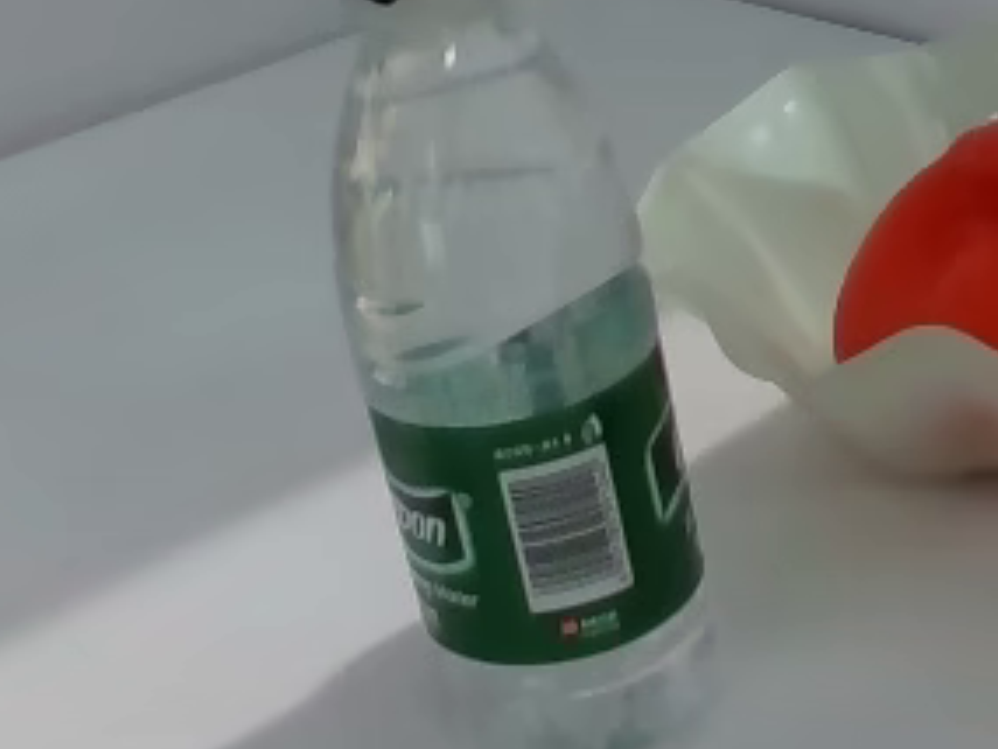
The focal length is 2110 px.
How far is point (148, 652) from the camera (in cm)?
51.0
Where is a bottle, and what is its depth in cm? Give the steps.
Position in the image: (495, 288)
Edges: (356, 350), (650, 284)
Apparent span = √((650 − 356)² + (350 − 284)²) = 301 px
Physical span ≈ 5.7 cm
Distance = focal length × physical span ÷ apparent span = 2110 × 5.7 ÷ 301 = 40.0 cm
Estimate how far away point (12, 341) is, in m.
0.713
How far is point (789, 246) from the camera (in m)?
0.580
